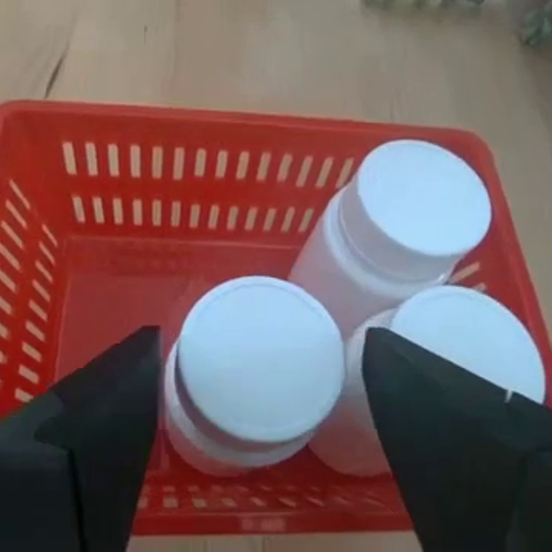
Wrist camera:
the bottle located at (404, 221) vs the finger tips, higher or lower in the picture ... Higher.
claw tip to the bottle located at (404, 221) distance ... 53 mm.
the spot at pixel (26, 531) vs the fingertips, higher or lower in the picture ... Lower.
